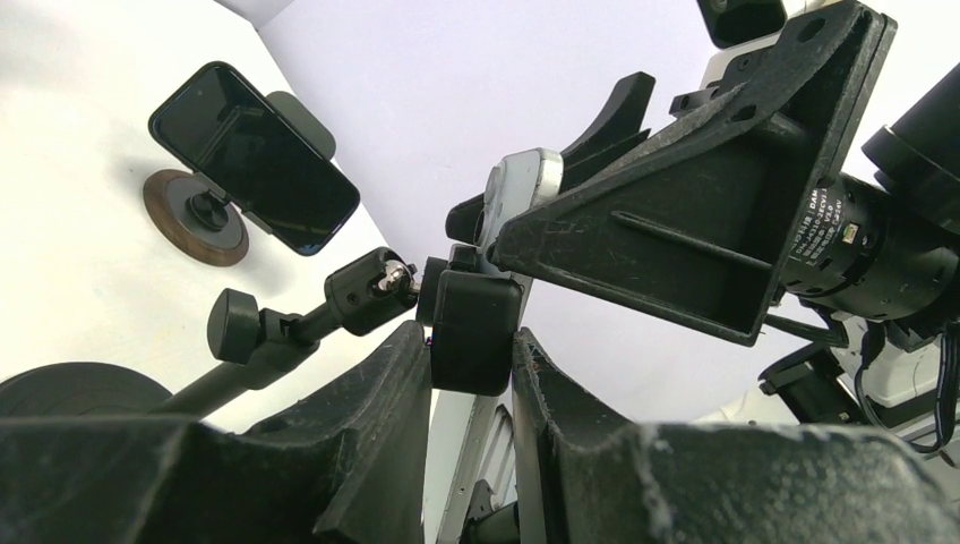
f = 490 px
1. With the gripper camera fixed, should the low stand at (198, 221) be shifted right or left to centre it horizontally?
Right
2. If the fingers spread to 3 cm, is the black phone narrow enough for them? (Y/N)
N
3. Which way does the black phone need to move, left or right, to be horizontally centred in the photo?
Right
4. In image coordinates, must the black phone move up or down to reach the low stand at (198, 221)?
Down
